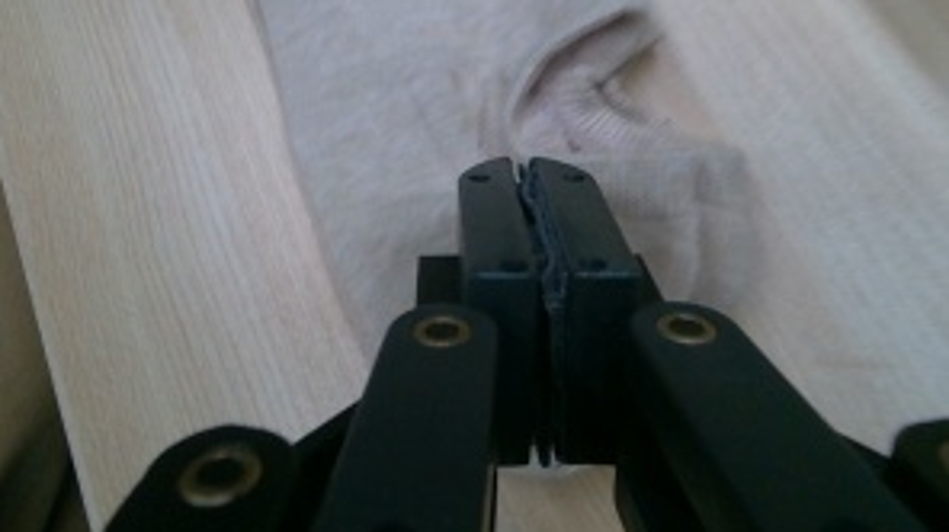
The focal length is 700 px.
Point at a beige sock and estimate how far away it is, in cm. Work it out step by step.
Position in the image: (450, 1)
Edge pixels: (283, 106), (643, 1)
Span in the image = √((643 − 283)² + (106 − 1)²) = 375 px
True span ≈ 8.8 cm
Distance from the camera = focal length × true span / span in the image = 700 × 8.8 / 375 = 16.4 cm
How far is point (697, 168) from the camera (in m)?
0.141
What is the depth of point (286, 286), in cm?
15.4
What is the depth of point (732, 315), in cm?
13.7
